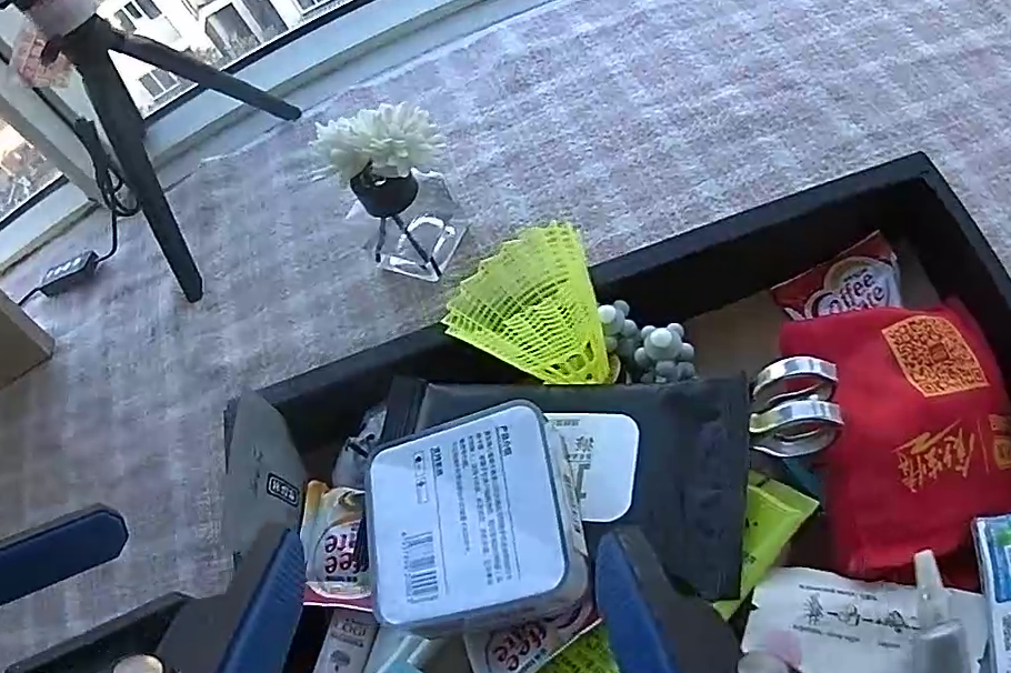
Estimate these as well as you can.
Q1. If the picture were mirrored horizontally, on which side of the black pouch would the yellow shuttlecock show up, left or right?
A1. Right

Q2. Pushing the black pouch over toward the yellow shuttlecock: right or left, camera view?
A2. Left

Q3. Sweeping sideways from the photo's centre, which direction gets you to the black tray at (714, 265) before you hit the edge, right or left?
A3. Right

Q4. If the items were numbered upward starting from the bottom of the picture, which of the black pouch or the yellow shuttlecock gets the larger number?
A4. The yellow shuttlecock

